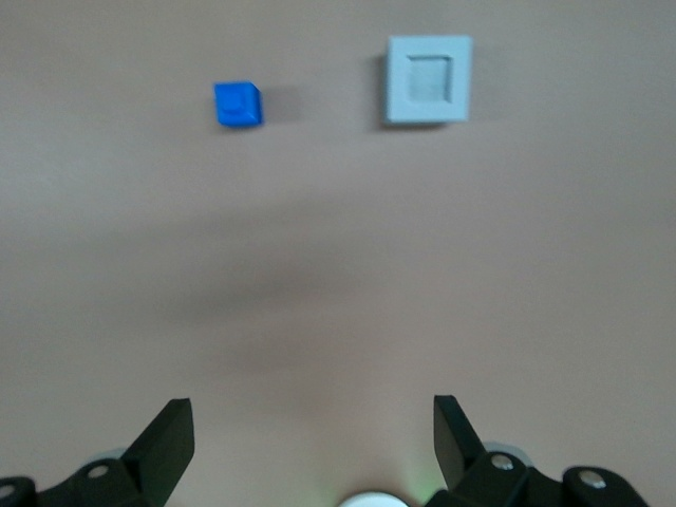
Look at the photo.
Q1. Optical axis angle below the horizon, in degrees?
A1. 76

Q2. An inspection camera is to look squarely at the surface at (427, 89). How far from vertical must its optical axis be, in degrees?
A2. 5

